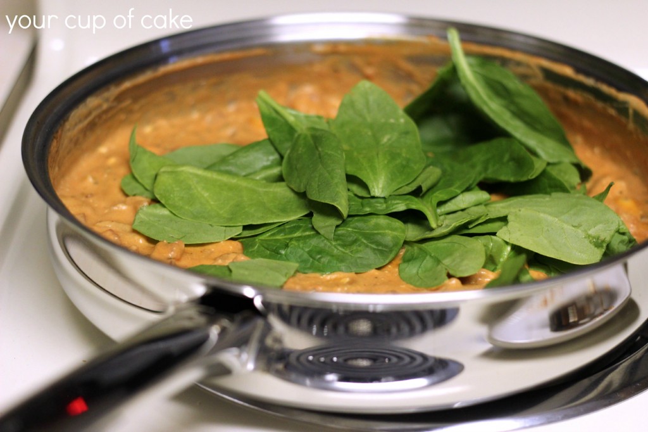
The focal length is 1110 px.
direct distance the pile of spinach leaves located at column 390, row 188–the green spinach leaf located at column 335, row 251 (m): 0.041
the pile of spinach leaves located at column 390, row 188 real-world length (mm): 201
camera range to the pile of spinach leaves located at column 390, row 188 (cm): 45.6
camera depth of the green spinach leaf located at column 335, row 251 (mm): 433
